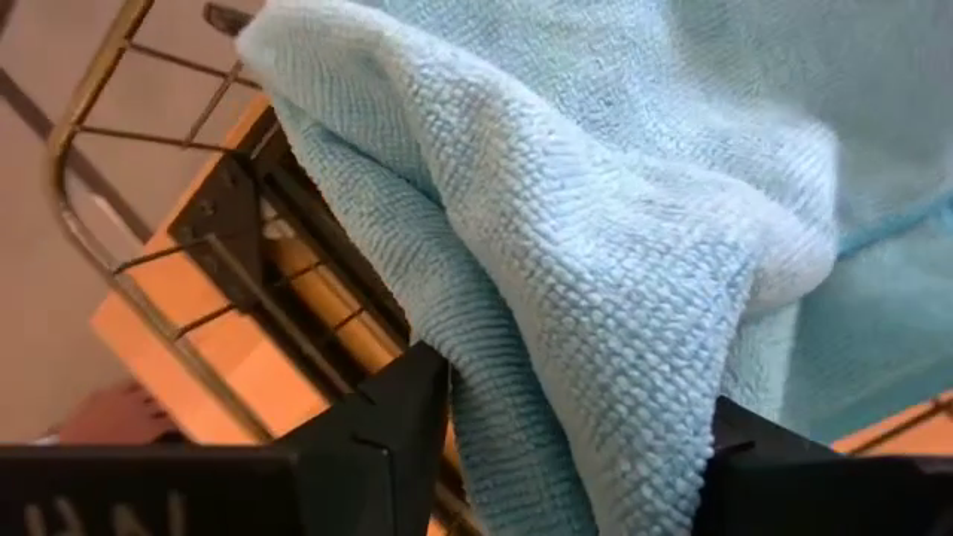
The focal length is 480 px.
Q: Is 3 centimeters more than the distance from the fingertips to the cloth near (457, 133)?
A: No
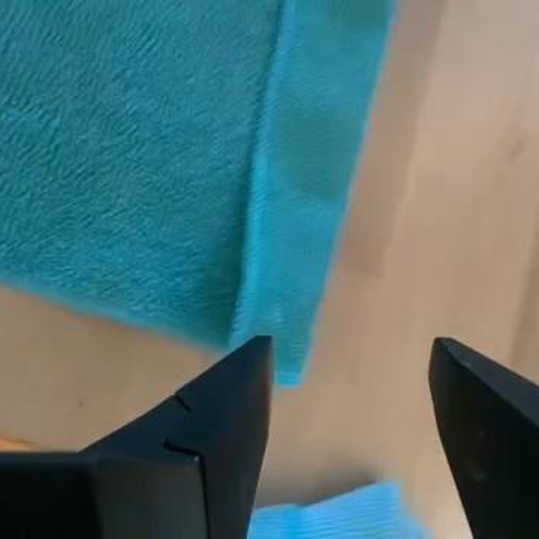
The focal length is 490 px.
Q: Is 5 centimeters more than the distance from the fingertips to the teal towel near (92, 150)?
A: No
